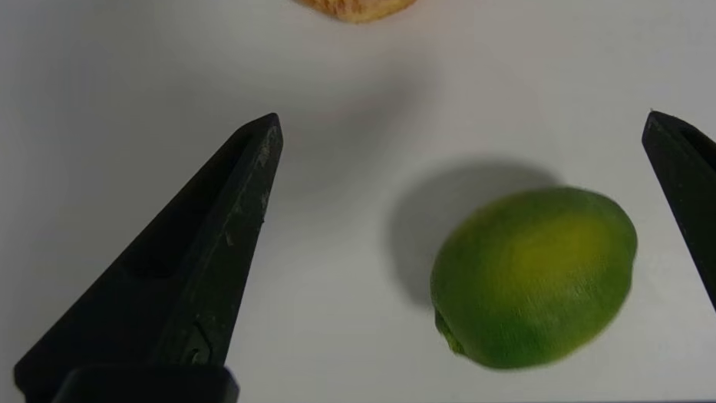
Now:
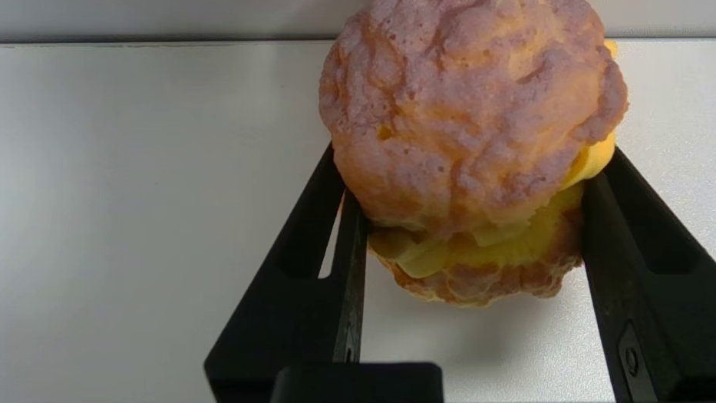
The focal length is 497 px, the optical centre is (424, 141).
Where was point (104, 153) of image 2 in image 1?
[150, 2]
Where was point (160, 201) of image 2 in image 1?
[191, 21]
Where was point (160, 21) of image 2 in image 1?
out of view
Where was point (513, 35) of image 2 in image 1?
out of view
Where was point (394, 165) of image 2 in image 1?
out of view
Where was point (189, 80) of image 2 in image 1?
out of view
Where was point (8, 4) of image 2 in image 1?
out of view
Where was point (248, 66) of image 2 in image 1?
out of view
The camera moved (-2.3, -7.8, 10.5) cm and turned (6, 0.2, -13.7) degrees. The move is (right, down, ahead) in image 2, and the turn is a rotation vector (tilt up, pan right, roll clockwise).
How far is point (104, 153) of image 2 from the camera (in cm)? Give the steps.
In image 1: (150, 2)
Lens distortion: small
Corrected for the turn = (150, 2) rotated by (-6, -0.2, 13.7) degrees = (189, -3)
Parallax in y = -3 - 153 = -156 px
Pixels from centre = -3 - 141 = -144 px
Depth = (focal length * move down - pixels from centre * move ahead) / parallax = (497 * (-7.8) - (-144) * 10.5) / (-156) = (-3876.6 - (-1512)) / (-156) = -2364.6 / (-156) = 15.2 cm
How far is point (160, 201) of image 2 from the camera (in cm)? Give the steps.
In image 1: (191, 21)
Lens distortion: small
Corrected for the turn = (191, 21) rotated by (-6, -0.2, 13.7) degrees = (223, 24)
Parallax in y = 24 - 201 = -177 px
Pixels from centre = 24 - 141 = -117 px
Depth = (focal length * move down - pixels from centre * move ahead) / parallax = (497 * (-7.8) - (-117) * 10.5) / (-177) = (-3876.6 - (-1228.5)) / (-177) = -2648.1 / (-177) = 15.0 cm
